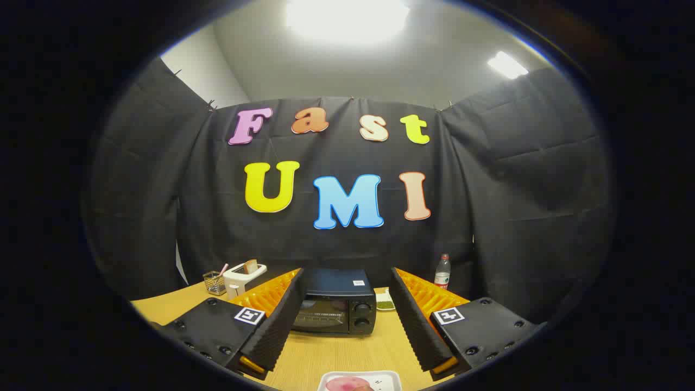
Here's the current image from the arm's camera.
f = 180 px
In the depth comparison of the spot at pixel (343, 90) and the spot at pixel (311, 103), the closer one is the spot at pixel (311, 103).
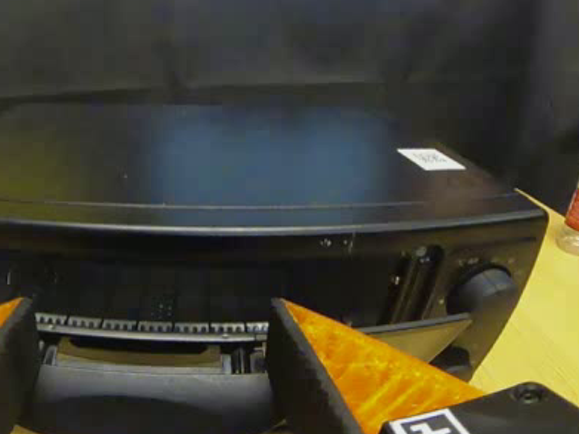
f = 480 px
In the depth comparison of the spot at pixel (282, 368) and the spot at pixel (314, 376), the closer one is the spot at pixel (314, 376).
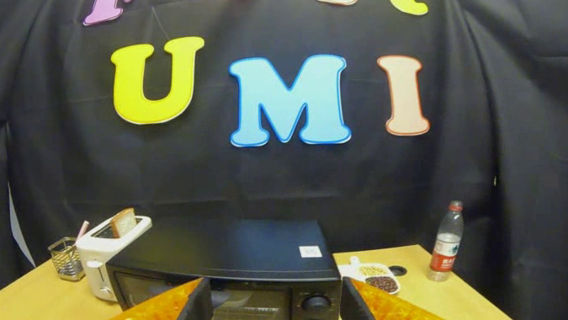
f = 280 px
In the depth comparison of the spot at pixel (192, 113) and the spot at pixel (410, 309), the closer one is the spot at pixel (410, 309).
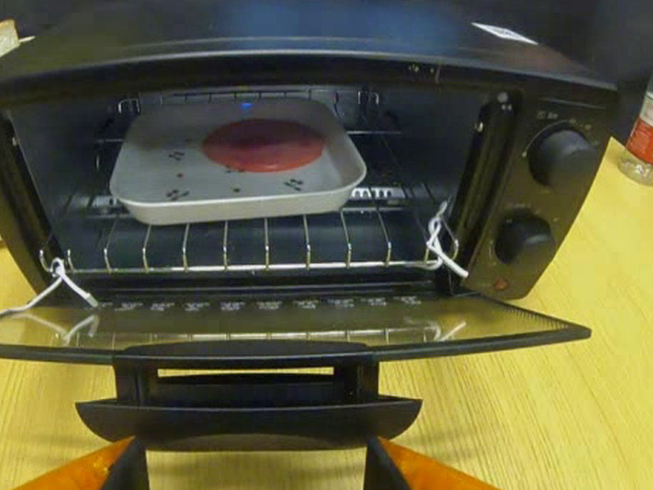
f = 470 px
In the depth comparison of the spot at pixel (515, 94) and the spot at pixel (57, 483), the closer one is the spot at pixel (57, 483).
